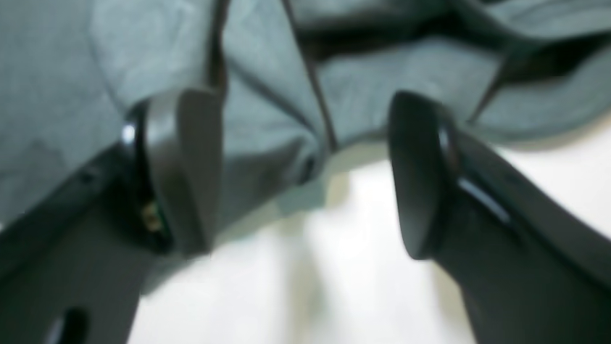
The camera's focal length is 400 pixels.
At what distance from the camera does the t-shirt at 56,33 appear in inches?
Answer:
8.1 inches, roughly.
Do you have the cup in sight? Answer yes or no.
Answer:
no
